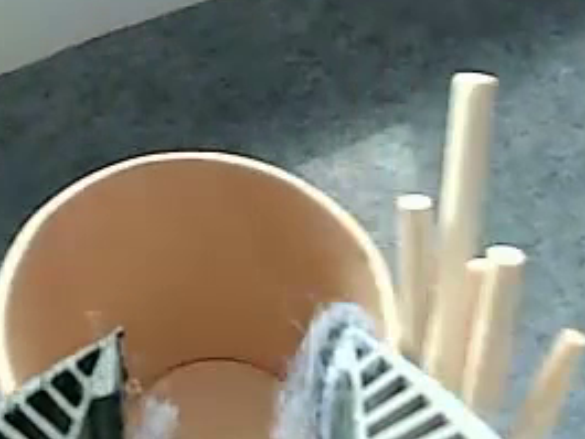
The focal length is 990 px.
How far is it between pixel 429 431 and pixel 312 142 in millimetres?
337

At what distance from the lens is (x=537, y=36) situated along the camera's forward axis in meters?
0.48

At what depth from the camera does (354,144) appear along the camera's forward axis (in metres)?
0.44

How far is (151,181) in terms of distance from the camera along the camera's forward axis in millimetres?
200

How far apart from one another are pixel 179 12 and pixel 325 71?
0.266ft

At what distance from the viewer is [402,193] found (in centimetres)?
42.7

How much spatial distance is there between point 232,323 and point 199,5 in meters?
0.28

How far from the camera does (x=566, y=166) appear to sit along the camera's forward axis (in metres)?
0.43

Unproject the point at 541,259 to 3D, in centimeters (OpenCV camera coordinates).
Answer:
(9.8, 1.6, 40.8)

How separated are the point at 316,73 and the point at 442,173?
0.08 meters

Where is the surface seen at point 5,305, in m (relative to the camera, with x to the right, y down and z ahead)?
(-0.052, 0.016, 0.178)

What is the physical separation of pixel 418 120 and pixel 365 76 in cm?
3.4

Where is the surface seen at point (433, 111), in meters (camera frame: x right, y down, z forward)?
(0.062, -0.048, 0.452)

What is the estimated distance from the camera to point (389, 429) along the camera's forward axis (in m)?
0.11

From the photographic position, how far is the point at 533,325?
392 mm

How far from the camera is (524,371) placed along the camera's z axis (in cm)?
38.1

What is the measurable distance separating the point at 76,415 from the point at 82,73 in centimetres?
36.6

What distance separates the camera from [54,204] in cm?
19.1
